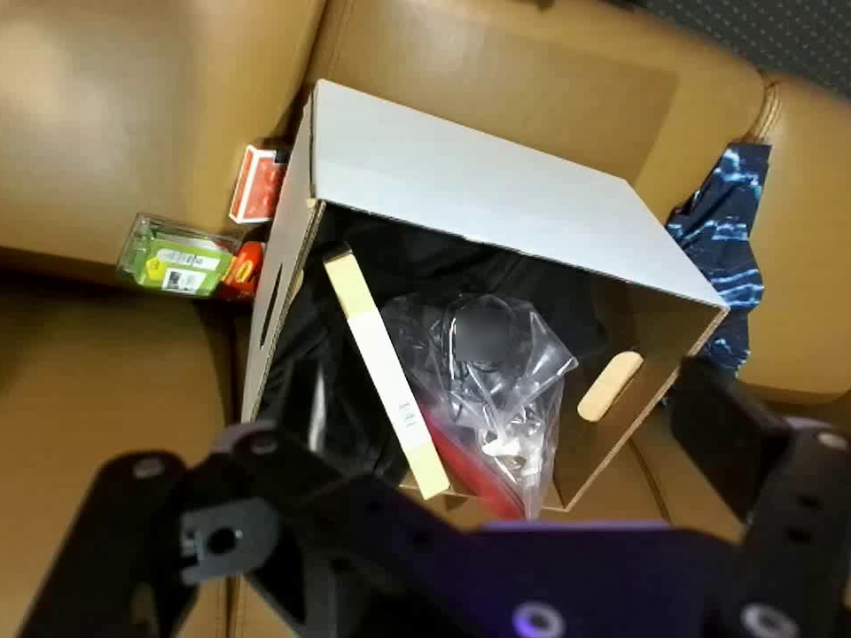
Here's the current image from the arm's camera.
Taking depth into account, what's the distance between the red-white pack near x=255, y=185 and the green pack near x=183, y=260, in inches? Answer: roughly 4.8 in
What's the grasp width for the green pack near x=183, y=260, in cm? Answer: 11.9 cm wide.
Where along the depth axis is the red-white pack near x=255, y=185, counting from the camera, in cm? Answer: That's 74.1 cm.
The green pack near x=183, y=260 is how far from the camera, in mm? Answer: About 755 mm.
